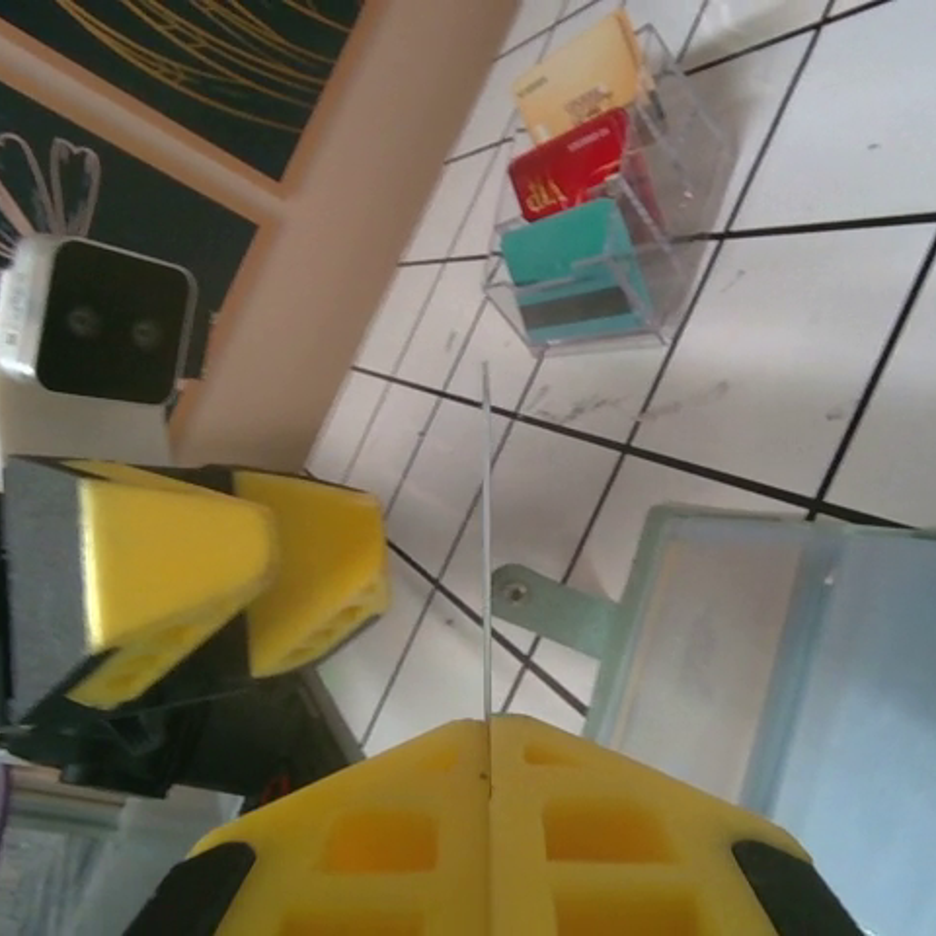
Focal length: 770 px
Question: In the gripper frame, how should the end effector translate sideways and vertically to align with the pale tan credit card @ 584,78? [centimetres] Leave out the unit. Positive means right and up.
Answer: 4.7, 7.9

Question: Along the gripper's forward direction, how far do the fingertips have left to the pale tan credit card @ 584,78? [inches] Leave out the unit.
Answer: 12.8

